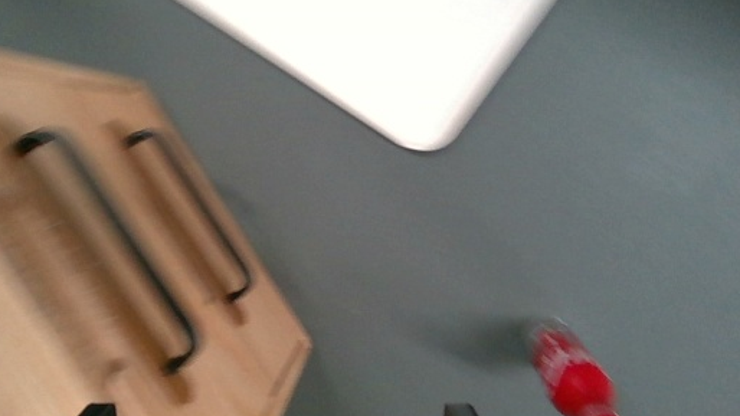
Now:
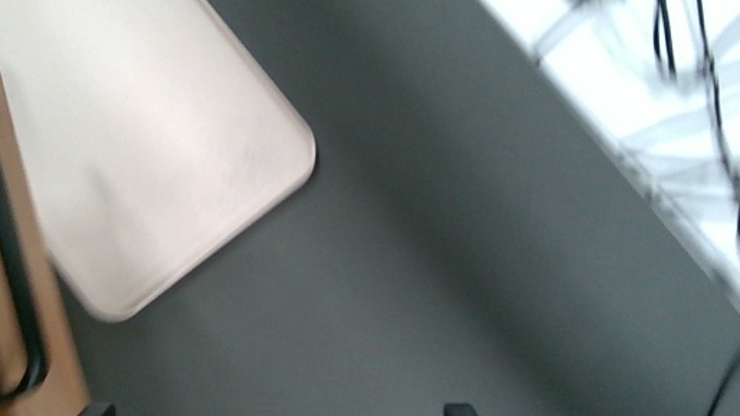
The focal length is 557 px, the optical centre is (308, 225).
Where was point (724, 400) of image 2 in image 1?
out of view
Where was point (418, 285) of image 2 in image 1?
[726, 14]
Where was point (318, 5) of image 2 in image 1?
out of view
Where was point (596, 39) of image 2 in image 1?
out of view
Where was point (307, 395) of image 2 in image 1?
[632, 161]
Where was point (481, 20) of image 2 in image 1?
out of view
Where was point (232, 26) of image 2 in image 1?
out of view
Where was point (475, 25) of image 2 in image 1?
out of view
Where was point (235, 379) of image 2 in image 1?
[554, 169]
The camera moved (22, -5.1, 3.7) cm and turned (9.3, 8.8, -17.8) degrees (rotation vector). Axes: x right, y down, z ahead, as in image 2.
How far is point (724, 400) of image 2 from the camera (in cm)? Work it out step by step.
Match in image 1: out of view, so can't triangulate
Depth: about 51.8 cm
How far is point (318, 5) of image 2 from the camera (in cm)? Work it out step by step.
Match in image 1: out of view, so can't triangulate
Depth: about 53.5 cm
